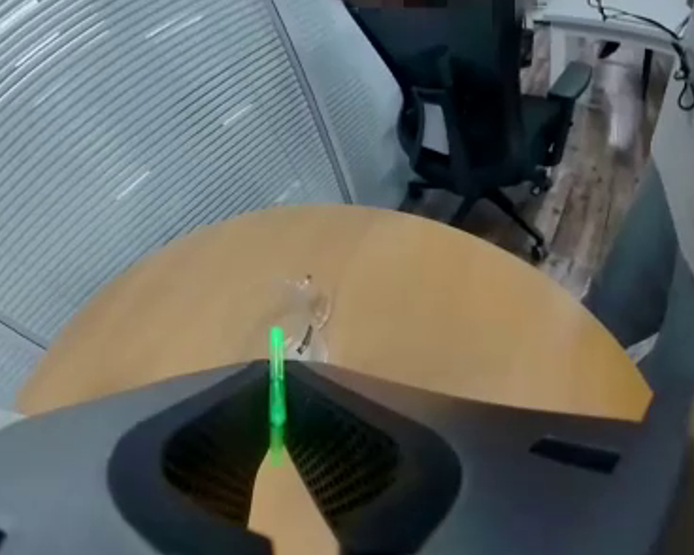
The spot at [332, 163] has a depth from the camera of 98 cm.
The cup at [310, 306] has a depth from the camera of 38 cm.
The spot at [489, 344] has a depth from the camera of 30 cm.
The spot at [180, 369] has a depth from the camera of 36 cm.
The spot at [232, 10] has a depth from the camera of 48 cm.
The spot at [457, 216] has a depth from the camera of 121 cm.
